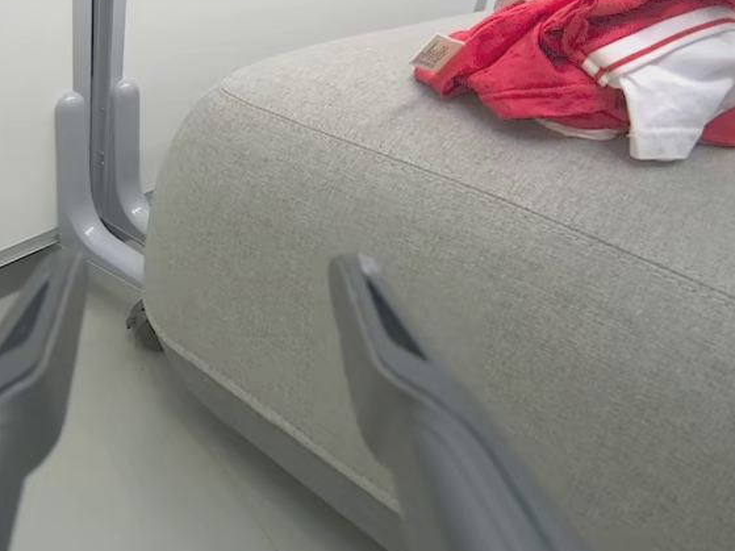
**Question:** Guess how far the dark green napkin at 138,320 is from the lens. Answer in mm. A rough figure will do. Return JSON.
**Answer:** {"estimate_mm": null}

